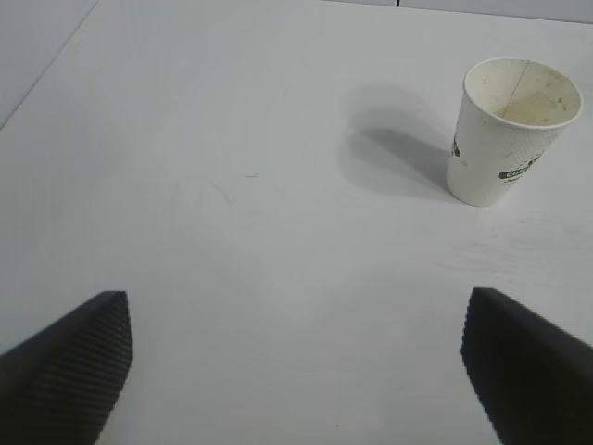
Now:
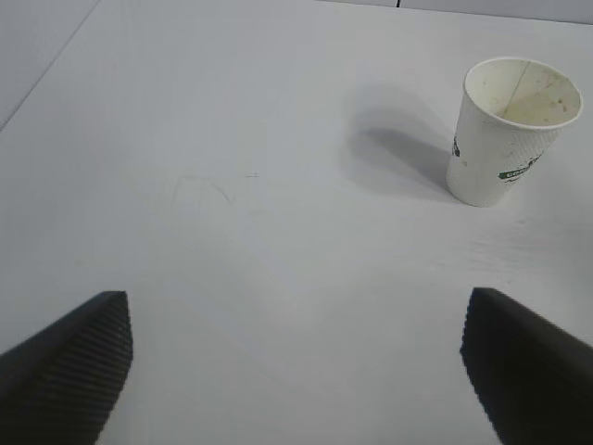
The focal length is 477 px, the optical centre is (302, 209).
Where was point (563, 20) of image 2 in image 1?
[564, 20]
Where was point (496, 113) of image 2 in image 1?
[495, 112]
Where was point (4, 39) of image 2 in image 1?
[4, 39]
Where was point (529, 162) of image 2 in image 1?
[529, 162]
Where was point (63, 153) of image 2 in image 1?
[63, 153]
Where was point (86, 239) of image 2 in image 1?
[86, 239]
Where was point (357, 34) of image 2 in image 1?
[357, 34]
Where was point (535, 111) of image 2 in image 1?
[535, 111]
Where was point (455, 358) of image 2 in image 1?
[455, 358]
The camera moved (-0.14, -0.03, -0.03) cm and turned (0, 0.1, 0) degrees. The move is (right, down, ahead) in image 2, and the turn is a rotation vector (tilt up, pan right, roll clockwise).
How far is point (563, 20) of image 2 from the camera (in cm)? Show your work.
Same point in image 1: (564, 20)
Lens distortion: small
With the camera's turn undone = (564, 20) rotated by (0, -0.1, 0) degrees = (563, 20)
Disparity in x = 563 - 563 = 0 px, too small to triangulate
Depth ≈ 66.0 cm
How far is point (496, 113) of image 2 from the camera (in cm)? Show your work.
Same point in image 1: (495, 112)
Lens distortion: small
With the camera's turn undone = (495, 112) rotated by (0, -0.1, 0) degrees = (494, 112)
Disparity in x = 494 - 496 = -2 px, too small to triangulate
Depth ≈ 42.8 cm
